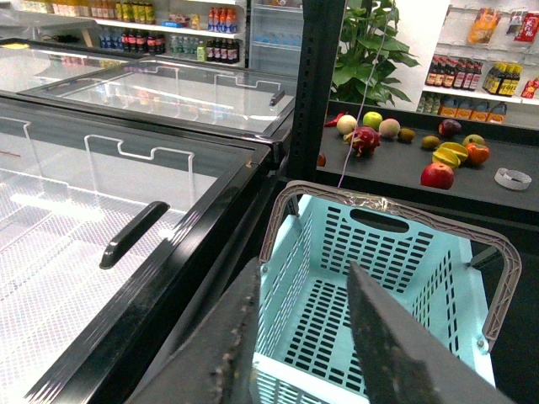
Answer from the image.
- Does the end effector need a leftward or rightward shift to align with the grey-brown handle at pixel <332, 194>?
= right
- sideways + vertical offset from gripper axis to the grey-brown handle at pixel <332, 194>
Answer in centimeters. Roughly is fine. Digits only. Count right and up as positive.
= (7, -13)
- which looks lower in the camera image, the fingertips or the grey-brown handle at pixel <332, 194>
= the fingertips
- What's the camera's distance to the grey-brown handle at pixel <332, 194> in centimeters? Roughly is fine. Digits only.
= 43
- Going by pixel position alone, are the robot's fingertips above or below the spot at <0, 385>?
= above
